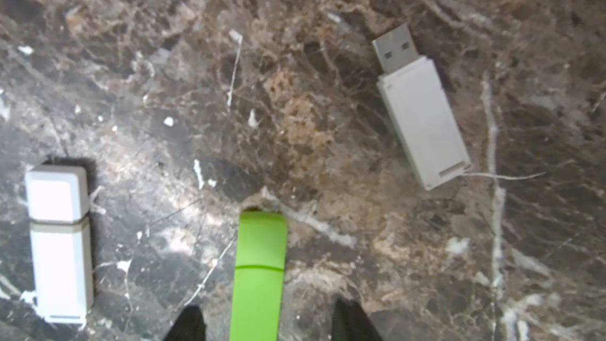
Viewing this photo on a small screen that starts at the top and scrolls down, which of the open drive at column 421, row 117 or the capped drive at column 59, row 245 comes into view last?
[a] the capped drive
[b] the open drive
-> a
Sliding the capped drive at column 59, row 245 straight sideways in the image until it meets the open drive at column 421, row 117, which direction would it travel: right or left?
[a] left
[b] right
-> b
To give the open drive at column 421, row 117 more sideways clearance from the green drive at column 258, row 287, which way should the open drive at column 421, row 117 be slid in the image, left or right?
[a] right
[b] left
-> a
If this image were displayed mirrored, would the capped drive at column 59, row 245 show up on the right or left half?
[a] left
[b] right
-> b
